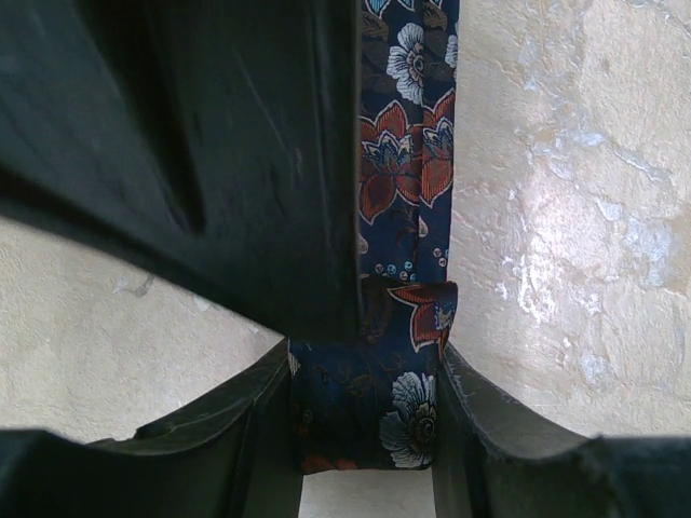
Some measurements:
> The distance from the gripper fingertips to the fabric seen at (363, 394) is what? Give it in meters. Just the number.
0.042
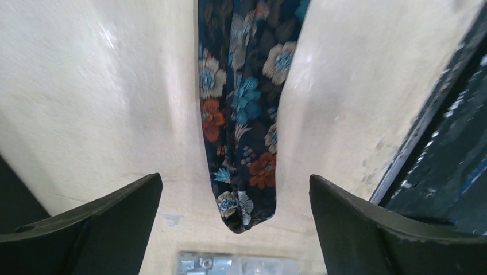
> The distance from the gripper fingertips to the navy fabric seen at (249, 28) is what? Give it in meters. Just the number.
0.085
